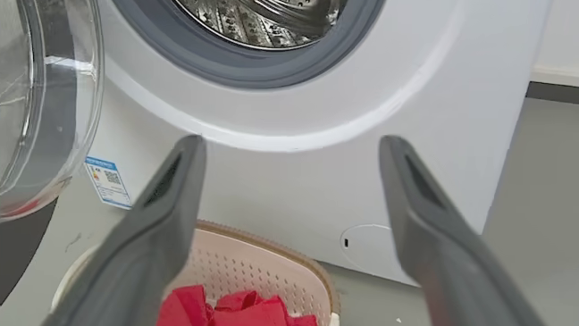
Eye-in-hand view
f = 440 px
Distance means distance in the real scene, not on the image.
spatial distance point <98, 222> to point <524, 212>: 75 centimeters
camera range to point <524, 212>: 78 centimeters
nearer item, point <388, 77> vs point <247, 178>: point <388, 77>
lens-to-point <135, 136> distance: 63 centimeters
